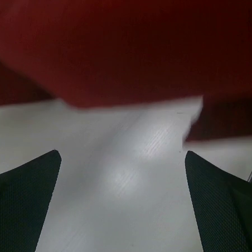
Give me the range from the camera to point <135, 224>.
~33.4 cm.

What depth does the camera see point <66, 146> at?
~29.5 cm.

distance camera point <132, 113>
~35.6 cm.

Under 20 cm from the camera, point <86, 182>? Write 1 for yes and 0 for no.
0

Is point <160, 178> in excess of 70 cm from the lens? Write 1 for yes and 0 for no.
0

